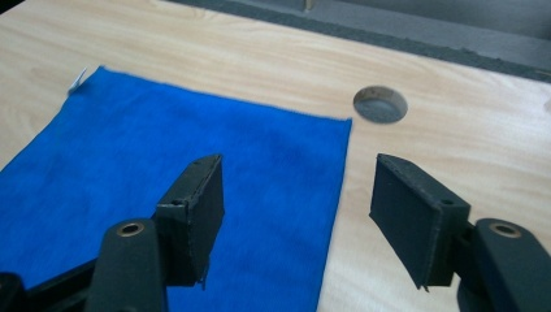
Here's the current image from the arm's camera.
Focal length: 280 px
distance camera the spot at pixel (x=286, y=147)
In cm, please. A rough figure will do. 24 cm
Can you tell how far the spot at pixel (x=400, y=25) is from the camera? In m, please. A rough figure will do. 1.28 m
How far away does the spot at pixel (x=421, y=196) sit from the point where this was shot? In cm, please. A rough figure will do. 7 cm
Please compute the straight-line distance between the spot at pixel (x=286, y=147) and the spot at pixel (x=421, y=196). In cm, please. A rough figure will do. 18 cm
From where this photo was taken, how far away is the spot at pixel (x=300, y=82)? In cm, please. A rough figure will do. 29 cm
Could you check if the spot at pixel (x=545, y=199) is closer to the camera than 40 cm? Yes
